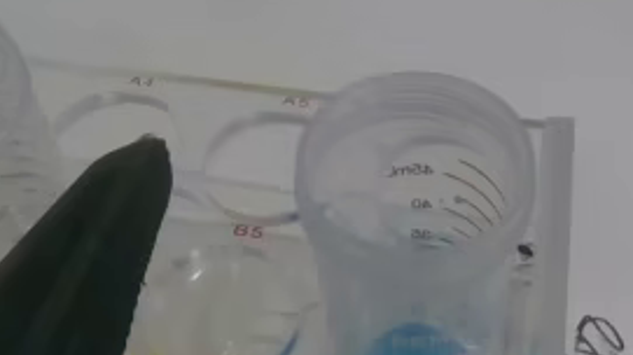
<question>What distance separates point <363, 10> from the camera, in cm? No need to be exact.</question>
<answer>About 31 centimetres.</answer>
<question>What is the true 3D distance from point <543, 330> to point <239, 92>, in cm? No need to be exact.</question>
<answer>I get 14 centimetres.</answer>
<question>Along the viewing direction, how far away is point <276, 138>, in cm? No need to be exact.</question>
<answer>27 centimetres.</answer>
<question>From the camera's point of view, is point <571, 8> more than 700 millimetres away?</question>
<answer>No</answer>
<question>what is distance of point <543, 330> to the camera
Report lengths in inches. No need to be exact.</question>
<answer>Maybe 8 inches.</answer>
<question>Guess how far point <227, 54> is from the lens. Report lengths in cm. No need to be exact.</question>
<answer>About 30 centimetres from the camera.</answer>
